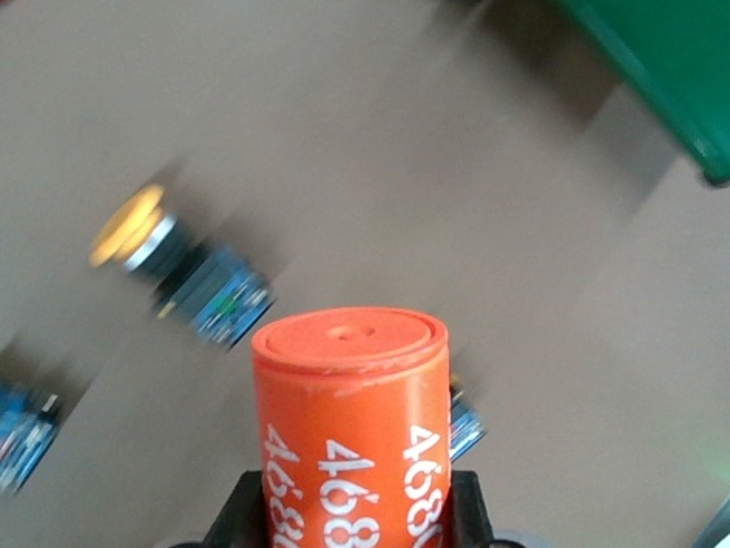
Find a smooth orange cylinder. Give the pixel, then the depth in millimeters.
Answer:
(351,456), 122 millimeters

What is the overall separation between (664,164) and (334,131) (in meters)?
0.222

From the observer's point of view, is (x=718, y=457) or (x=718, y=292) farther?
(x=718, y=457)

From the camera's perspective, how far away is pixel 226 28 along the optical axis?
0.279 meters

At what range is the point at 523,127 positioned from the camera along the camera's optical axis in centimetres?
33.9

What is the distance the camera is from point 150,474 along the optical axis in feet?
1.097

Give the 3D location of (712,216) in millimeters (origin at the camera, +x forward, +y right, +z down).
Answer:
(406, 244, -40)

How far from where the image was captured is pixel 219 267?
28.4 centimetres

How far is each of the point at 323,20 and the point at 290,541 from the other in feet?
0.789

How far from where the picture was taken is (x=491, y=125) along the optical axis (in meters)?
0.333

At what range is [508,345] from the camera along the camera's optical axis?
384 millimetres

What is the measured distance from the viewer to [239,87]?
11.35 inches

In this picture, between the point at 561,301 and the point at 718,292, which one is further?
the point at 718,292

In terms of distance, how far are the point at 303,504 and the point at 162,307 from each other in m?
0.198

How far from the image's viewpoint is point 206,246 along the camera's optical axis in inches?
11.60

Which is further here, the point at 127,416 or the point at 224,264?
the point at 127,416

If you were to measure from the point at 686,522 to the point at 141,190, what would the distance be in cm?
51.2

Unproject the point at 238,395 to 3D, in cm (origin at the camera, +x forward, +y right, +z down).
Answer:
(33.7, -7.0, 6.8)
